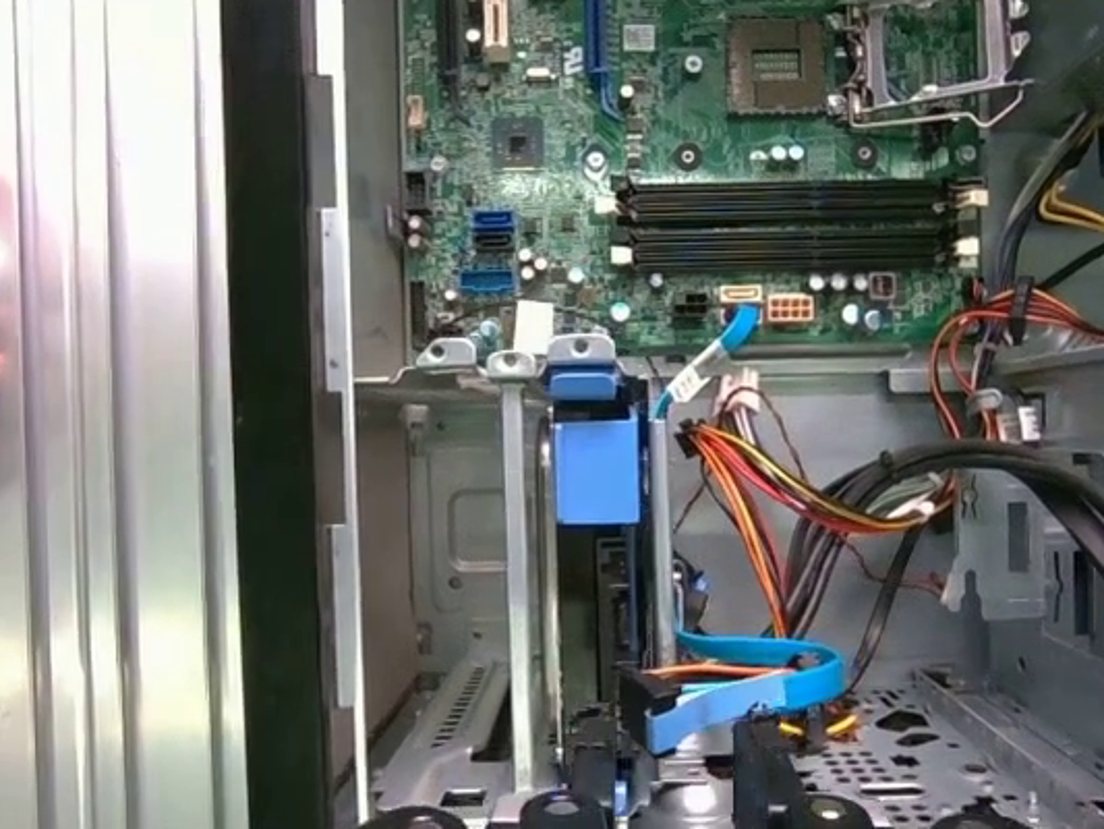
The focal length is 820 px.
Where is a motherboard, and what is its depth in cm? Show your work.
Position in the image: (636, 154)
Opposite edges: (404, 146), (978, 146)
Apparent span = 978 − 404 = 574 px
Actual span ≈ 24.8 cm
Depth = focal length × actual span ÷ apparent span = 820 × 24.8 ÷ 574 = 35.4 cm
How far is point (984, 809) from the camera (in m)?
0.250
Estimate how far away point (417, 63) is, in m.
0.352
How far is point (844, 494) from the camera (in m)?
0.320
